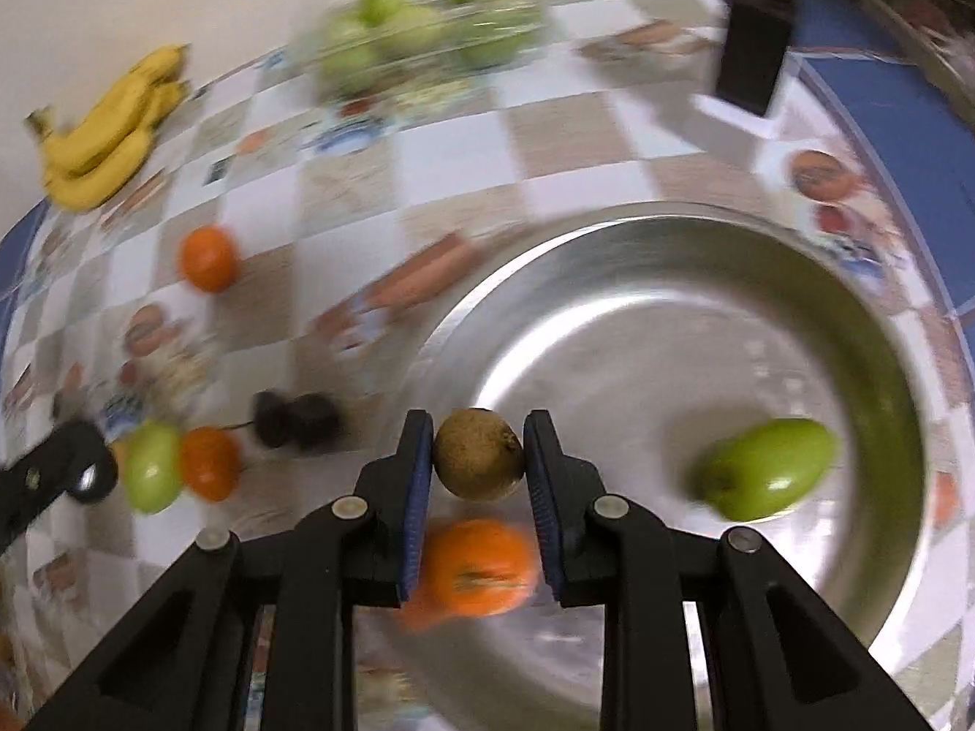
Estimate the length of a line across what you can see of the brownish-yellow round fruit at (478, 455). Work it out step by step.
Real size ≈ 2.5 cm
Edge pixels: (478, 408), (478, 501)
Size in the image = 501 - 408 = 93 px
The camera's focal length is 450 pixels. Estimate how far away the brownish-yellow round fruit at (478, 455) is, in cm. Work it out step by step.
Depth = focal length · real size / size in the image = 450 · 2.5 / 93 = 12.1 cm
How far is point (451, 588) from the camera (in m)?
0.13
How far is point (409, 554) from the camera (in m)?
0.07
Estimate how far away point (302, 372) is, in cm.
21.3
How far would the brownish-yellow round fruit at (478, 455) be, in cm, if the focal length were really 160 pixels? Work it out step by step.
Depth = focal length · real size / size in the image = 160 · 2.5 / 93 = 4.3 cm
